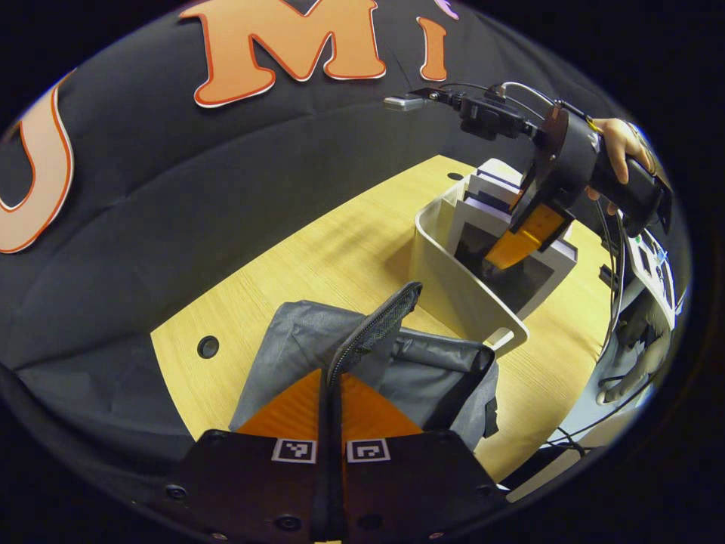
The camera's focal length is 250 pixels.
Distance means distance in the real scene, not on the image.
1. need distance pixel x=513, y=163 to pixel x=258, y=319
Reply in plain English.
roughly 1296 mm
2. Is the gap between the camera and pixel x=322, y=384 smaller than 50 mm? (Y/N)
N
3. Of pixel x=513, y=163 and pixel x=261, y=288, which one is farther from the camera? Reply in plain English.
I think pixel x=513, y=163.
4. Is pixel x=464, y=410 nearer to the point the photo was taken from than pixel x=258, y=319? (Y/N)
Y
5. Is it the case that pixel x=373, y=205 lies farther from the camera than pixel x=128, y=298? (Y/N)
Y
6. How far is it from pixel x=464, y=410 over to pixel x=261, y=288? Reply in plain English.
Around 475 mm, point to point.
